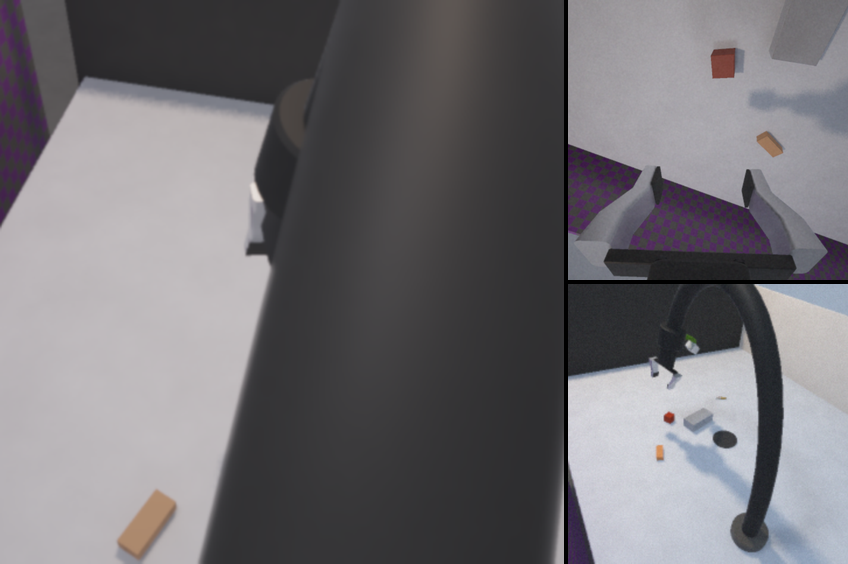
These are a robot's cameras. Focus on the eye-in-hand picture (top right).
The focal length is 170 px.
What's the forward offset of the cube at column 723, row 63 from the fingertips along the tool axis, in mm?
140 mm.
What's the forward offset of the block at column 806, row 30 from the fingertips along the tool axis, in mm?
117 mm.
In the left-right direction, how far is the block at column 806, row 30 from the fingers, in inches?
Right: 4.0 in.
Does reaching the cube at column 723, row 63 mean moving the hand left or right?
Right.
